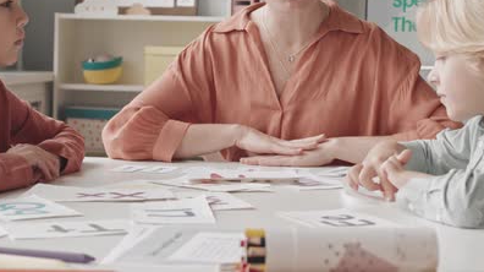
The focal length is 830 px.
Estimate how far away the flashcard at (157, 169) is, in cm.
169.2
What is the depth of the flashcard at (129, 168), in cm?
169.8
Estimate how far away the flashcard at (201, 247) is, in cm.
97.2
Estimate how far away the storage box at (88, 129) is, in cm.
406.6
